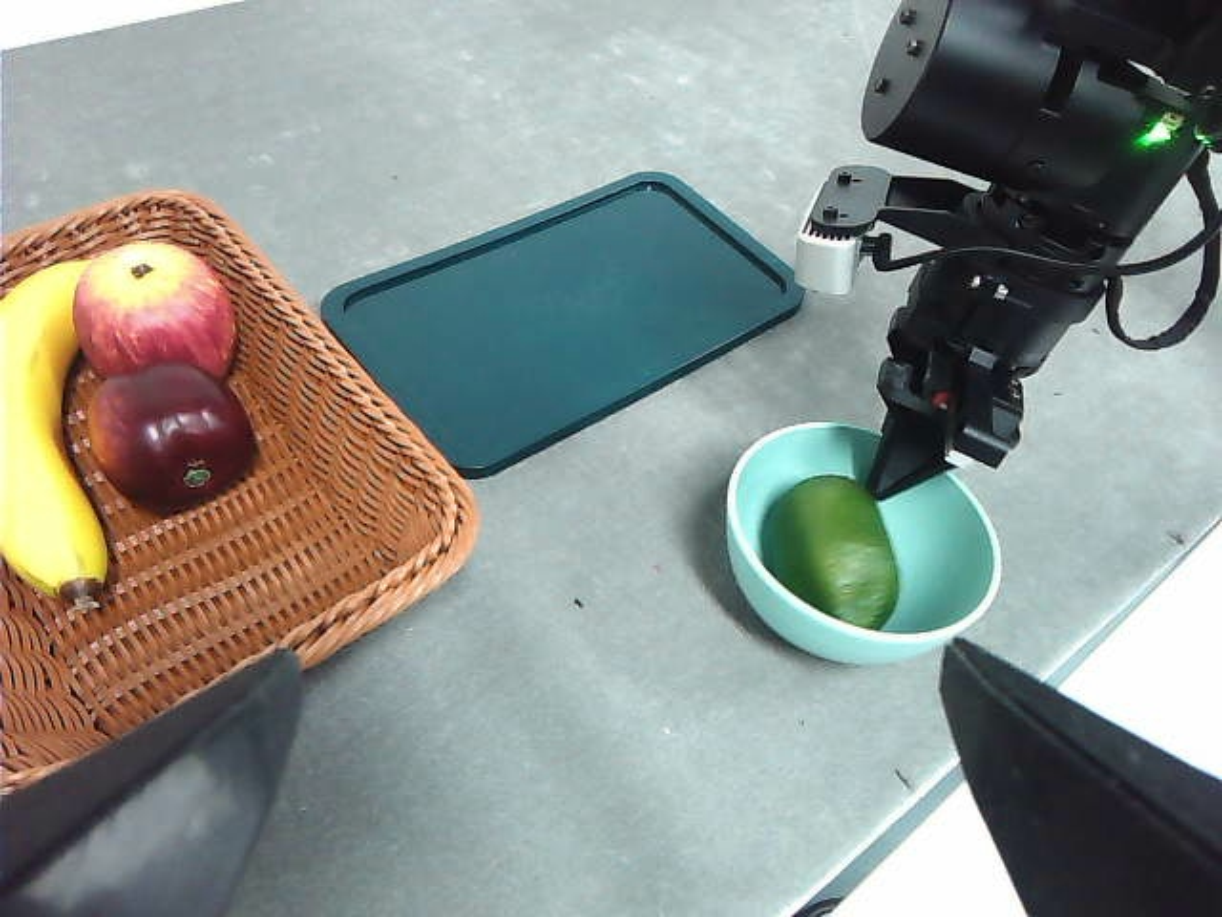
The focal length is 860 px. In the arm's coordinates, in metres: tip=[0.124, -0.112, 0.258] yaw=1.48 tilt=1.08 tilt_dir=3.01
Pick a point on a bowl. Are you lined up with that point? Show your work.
Bowl: pixel (804, 608)
Where the gripper would land, going straight down: below the picture
Offset right in the picture ≈ 0.084 m
Offset up in the picture ≈ 0.126 m
Picture right, in the arm's axes = (cos(yaw), sin(yaw)) = (cos(1.48), sin(1.48)) = (0.091, 0.996)
Picture up, in the arm's axes = (-sin(yaw), cos(yaw)) = (-0.996, 0.091)
Move = offset right · picture right + offset up · picture up = 0.084 · (0.091, 0.996) + 0.126 · (-0.996, 0.091) = (-0.118, 0.095) m
Goal = tip + move = (0.124, -0.112) + (-0.118, 0.095) = (0.006, -0.017) m
Distance to move = √((-0.118)² + 0.095²) = 0.151 m
Lined up (within 0.02 m)? 0.151 ≥ 0.02, so no
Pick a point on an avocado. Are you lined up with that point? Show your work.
Avocado: pixel (833, 549)
Where the gripper would land, going straight down: below the picture
Offset right in the picture ≈ 0.105 m
Offset up in the picture ≈ 0.165 m
Picture right, in the arm's axes = (cos(yaw), sin(yaw)) = (cos(1.48), sin(1.48)) = (0.091, 0.996)
Picture up, in the arm's axes = (-sin(yaw), cos(yaw)) = (-0.996, 0.091)
Move = offset right · picture right + offset up · picture up = 0.105 · (0.091, 0.996) + 0.165 · (-0.996, 0.091) = (-0.155, 0.120) m
Goal = tip + move = (0.124, -0.112) + (-0.155, 0.120) = (-0.031, 0.008) m
Distance to move = √((-0.155)² + 0.120²) = 0.196 m
Lined up (within 0.02 m)? 0.196 ≥ 0.02, so no
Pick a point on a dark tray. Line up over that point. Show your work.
Dark tray: pixel (568, 312)
Where the gripper would land, going straight down: below the picture
Offset right in the picture ≈ -0.019 m
Offset up in the picture ≈ 0.349 m
Picture right, in the arm's axes = (cos(yaw), sin(yaw)) = (cos(1.48), sin(1.48)) = (0.091, 0.996)
Picture up, in the arm's axes = (-sin(yaw), cos(yaw)) = (-0.996, 0.091)
Move = offset right · picture right + offset up · picture up = -0.019 · (0.091, 0.996) + 0.349 · (-0.996, 0.091) = (-0.349, 0.013) m
Goal = tip + move = (0.124, -0.112) + (-0.349, 0.013) = (-0.225, -0.099) m
Distance to move = √((-0.349)² + 0.013²) = 0.349 m
Lined up before moving (within 0.02 m)? 0.349 ≥ 0.02, so no
